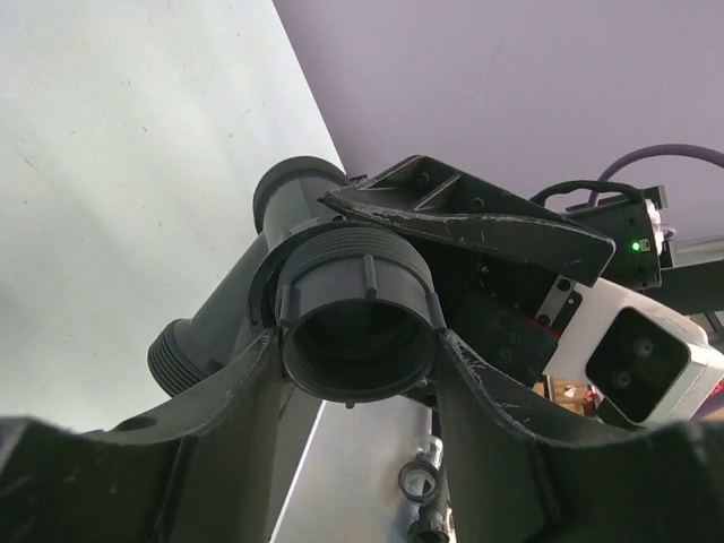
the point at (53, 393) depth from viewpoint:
11.1 inches
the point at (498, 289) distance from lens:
9.3 inches
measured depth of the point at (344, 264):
5.5 inches
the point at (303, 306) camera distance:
5.3 inches
